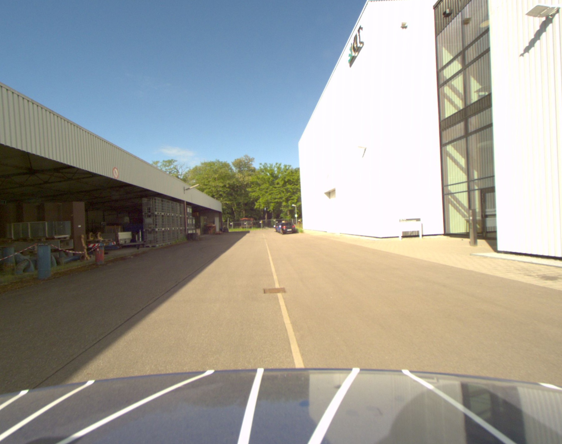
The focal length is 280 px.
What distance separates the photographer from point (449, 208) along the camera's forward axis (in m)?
17.7

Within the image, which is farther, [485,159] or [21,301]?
[485,159]

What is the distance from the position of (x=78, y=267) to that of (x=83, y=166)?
410 cm

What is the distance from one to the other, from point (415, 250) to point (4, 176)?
22.3 meters

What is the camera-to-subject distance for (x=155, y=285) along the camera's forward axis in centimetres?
757

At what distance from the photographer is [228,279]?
8.40m

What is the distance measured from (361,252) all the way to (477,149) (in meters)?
10.8

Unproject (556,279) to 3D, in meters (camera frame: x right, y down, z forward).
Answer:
(5.79, 1.24, 6.43)

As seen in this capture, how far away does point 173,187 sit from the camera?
903 inches

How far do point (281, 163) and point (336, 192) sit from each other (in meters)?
43.2

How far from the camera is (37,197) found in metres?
22.2

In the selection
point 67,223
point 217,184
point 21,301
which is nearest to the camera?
point 21,301

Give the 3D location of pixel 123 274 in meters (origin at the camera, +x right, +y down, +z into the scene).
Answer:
(-5.42, 1.80, 9.22)

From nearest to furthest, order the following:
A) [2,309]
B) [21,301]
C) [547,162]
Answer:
[2,309]
[21,301]
[547,162]

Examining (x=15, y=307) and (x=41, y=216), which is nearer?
(x=15, y=307)

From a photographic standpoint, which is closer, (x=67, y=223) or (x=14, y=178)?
(x=67, y=223)

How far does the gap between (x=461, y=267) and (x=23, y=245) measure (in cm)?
1575

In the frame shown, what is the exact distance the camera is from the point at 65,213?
11.9 m

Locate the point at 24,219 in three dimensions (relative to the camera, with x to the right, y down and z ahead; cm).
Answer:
(-1154, -8, 1184)

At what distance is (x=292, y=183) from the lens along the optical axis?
65652 mm

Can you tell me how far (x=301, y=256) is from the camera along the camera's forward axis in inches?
516

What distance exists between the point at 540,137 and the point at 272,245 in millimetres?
14720

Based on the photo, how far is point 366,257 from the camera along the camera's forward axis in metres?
11.6
